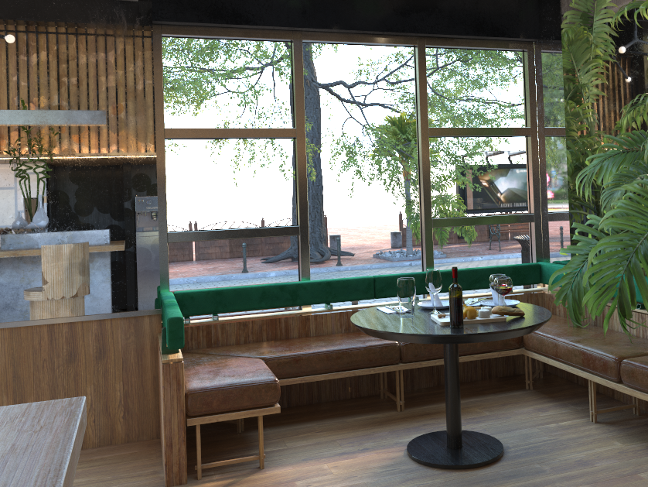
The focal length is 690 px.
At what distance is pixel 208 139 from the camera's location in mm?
4803

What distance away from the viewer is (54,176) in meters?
4.16

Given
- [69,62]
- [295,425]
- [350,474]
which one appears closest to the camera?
[350,474]

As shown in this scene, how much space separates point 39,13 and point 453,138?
9.78 ft

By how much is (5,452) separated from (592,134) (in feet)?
16.0

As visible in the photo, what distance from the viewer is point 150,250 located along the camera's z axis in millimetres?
4322

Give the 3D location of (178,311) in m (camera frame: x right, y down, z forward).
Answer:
(-0.77, 0.36, 3.80)

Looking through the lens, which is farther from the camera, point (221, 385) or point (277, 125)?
point (277, 125)

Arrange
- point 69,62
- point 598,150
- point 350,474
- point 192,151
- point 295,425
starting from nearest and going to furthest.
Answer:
point 350,474 → point 69,62 → point 295,425 → point 192,151 → point 598,150

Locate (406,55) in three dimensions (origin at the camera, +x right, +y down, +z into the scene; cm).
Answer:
(63, -144, 514)

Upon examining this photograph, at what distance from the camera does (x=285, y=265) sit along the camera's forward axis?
16.4ft

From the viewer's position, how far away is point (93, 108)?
4.19 metres

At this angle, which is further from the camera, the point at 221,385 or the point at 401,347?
the point at 401,347

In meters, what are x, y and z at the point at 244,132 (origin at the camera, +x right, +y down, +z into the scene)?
(-0.55, -0.77, 4.80)

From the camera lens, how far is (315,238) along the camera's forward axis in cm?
503

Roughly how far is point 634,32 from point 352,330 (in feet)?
10.5

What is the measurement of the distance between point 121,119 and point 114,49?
1.39ft

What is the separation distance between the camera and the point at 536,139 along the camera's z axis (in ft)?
17.7

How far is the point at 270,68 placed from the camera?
16.0 feet

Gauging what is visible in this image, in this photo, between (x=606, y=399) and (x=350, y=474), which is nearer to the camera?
(x=350, y=474)

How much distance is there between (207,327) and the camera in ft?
15.3

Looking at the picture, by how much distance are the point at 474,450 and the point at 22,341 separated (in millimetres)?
2629

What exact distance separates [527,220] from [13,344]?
12.1 ft
